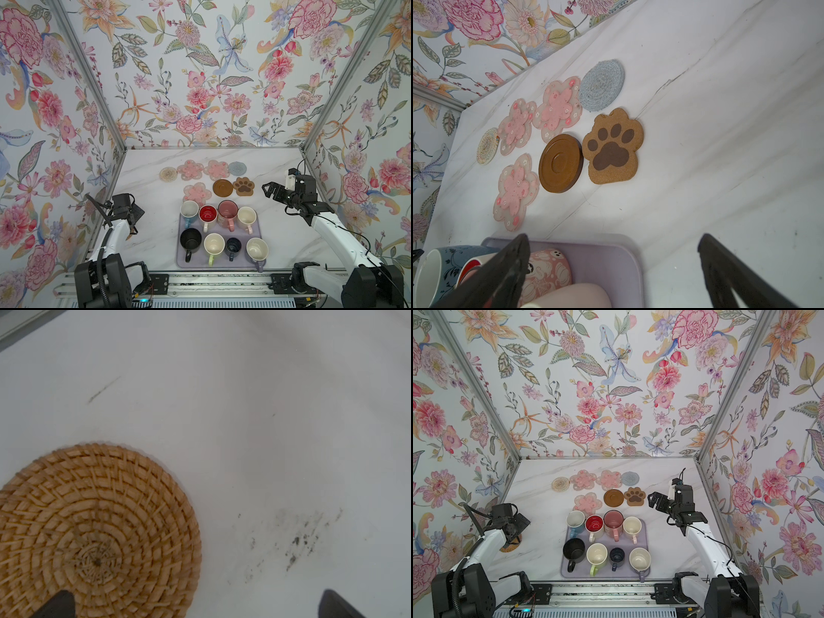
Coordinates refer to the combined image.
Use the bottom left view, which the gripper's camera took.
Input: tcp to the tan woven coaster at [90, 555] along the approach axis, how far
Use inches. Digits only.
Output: 1.2
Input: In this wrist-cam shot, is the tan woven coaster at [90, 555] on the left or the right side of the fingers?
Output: left
